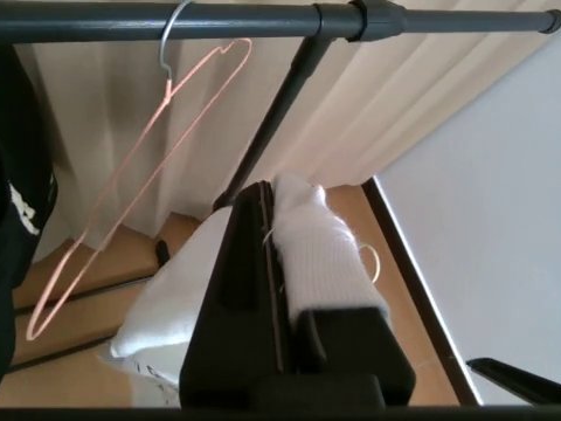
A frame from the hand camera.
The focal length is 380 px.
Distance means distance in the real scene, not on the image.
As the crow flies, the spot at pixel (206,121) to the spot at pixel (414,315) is 1.264 meters.
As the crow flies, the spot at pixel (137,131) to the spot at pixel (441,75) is 0.794 meters.
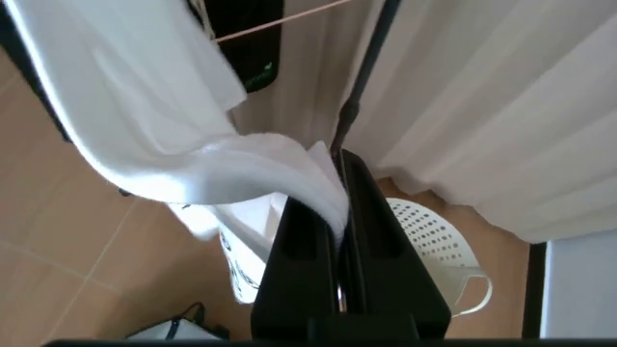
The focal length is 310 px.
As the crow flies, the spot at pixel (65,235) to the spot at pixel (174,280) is 0.482 meters.
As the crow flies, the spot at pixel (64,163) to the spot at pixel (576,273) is 2.035 meters.
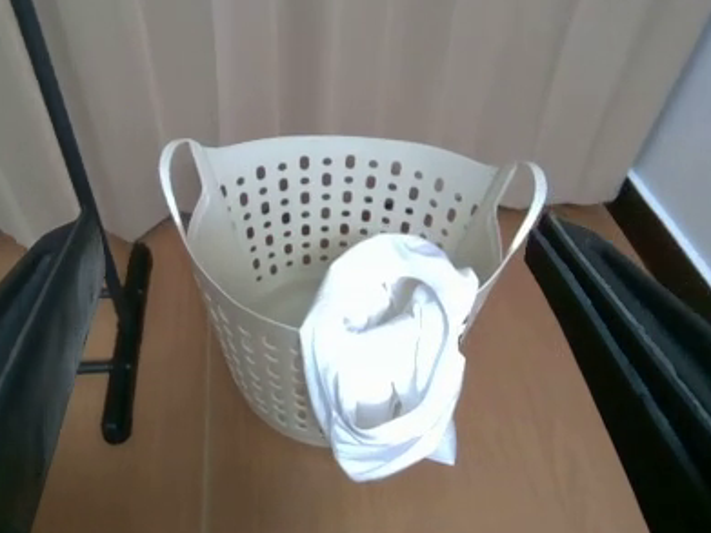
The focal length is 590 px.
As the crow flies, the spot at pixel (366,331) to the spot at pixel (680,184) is 0.729 meters.
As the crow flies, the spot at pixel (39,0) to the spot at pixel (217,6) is 0.252 meters.
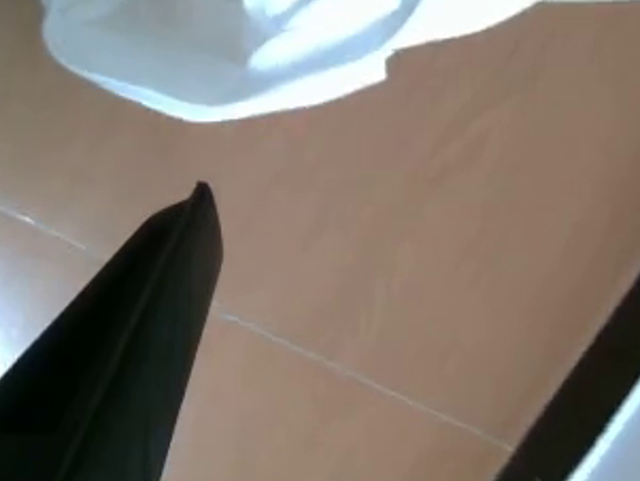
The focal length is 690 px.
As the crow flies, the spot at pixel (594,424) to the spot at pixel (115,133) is 0.607 meters.
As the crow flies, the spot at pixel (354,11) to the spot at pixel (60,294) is 0.441 meters.
